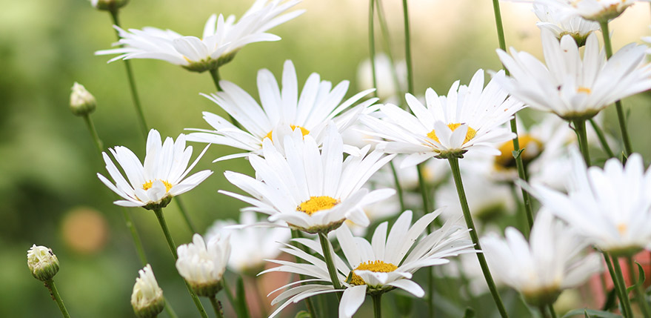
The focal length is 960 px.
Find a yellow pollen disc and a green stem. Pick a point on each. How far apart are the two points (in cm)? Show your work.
Yellow pollen disc: pixel (453, 127), depth ≈ 29.3 cm
Green stem: pixel (619, 102), depth ≈ 28.9 cm
Offset in the image plane ≈ 5.0 cm
Depth offset = 29.3 - 28.9 = 0.4 cm
Total distance = sqrt(offset in the image plane^2 + depth offset^2) = sqrt(5.0^2 + 0.4^2) = 5.0 cm
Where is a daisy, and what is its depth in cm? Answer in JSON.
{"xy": [278, 110], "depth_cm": 33.2}
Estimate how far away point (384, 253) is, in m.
0.291
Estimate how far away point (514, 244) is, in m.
0.232
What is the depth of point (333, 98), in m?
0.324
